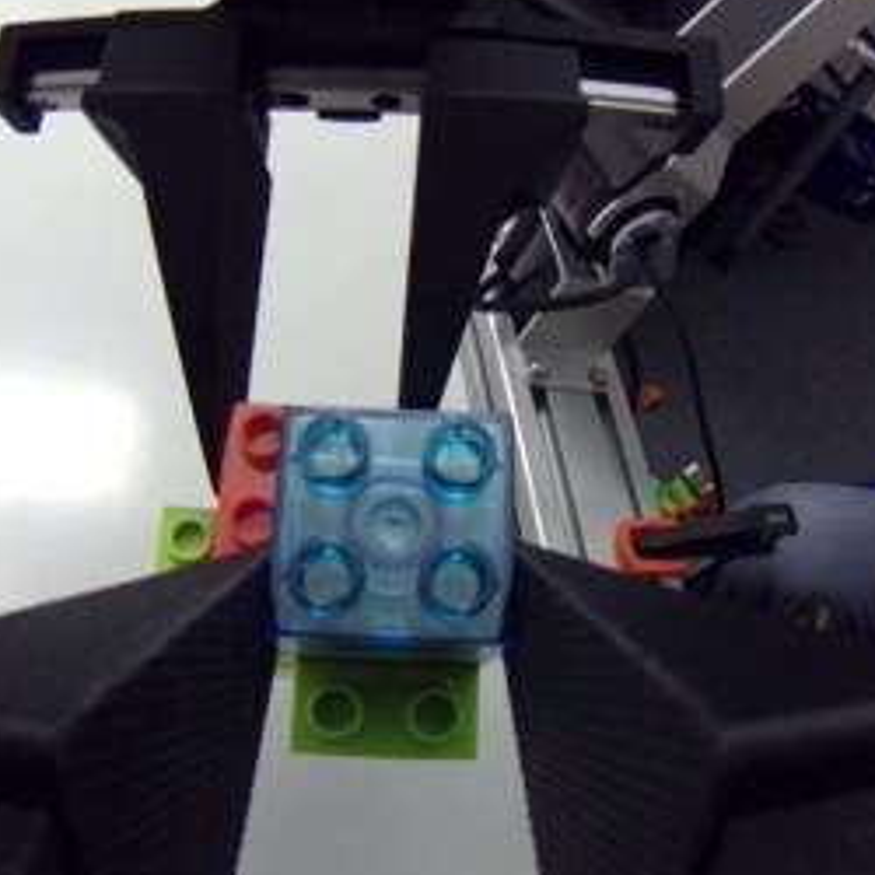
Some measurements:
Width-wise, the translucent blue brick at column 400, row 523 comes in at 3.0 cm.
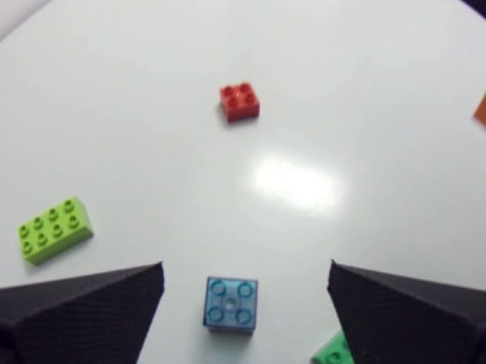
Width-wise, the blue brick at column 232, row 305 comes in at 3.0 cm.
